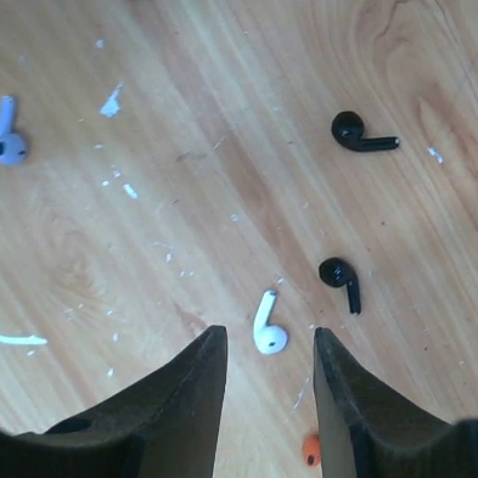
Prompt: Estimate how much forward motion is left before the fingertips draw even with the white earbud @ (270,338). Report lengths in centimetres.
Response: 5.2

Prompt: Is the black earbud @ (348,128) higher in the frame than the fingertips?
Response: yep

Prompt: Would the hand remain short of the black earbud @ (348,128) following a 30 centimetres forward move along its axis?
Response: nope

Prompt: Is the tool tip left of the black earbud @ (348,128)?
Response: yep

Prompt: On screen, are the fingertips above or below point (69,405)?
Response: above

